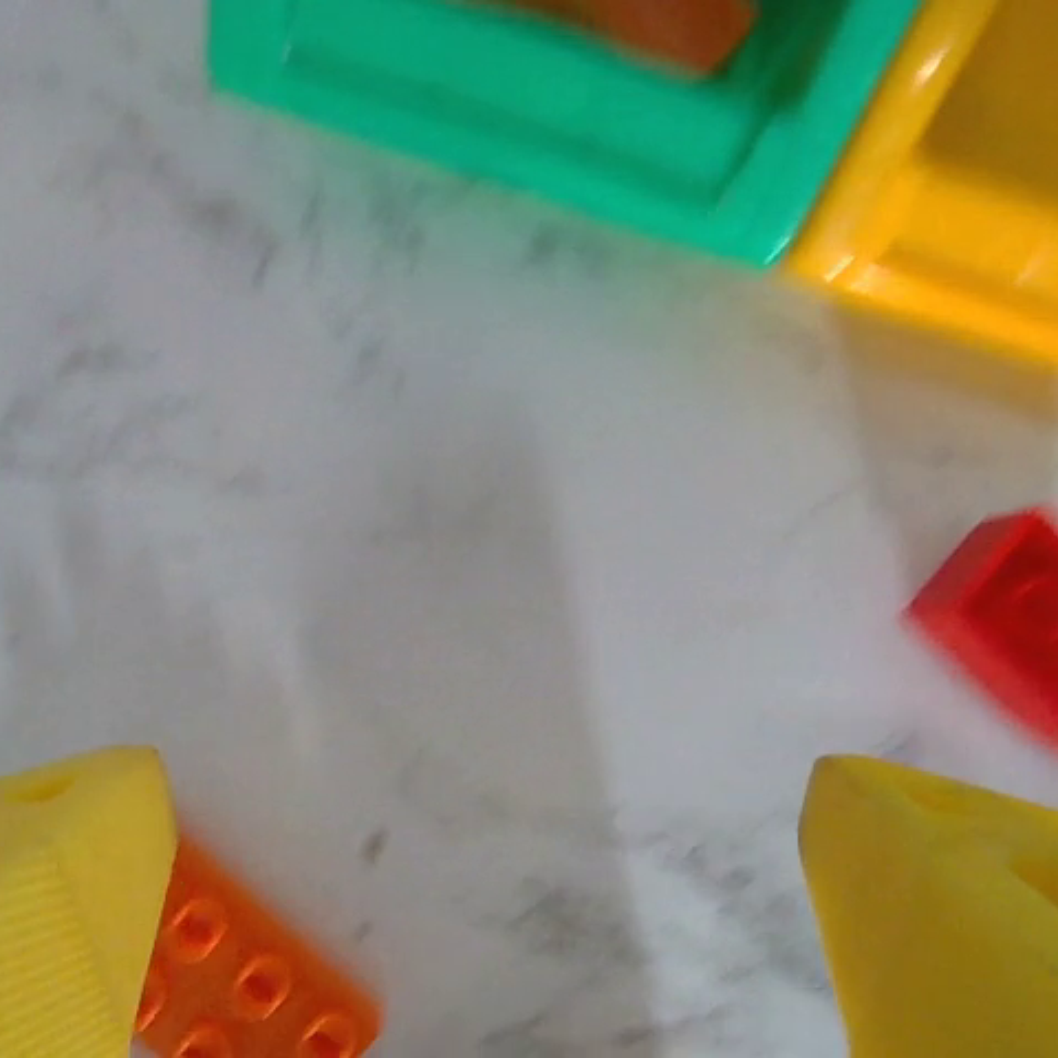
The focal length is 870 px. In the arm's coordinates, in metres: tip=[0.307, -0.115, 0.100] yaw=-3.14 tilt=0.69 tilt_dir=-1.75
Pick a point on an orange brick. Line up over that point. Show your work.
Orange brick: pixel (250, 981)
Where the gripper would land: (424, 731)
Error right in the image ≈ -0.033 m
Error up in the image ≈ -0.045 m
Image right, in the arm's axes = (cos(yaw), sin(yaw)) = (cos(-3.14), sin(-3.14)) = (-1.000, -0.002)
Image up, in the arm's axes = (-sin(yaw), cos(yaw)) = (0.002, -1.000)
Move = error right × image right + error up × image up = -0.033 × (-1.000, -0.002) + (-0.045) × (0.002, -1.000) = (0.033, 0.045) m
Goal = tip + move = (0.307, -0.115) + (0.033, 0.045) = (0.340, -0.070) m
Distance to move = √(0.033² + 0.045²) = 0.056 m
Lined up before the move (within 0.02 m)? 0.056 ≥ 0.02, so no
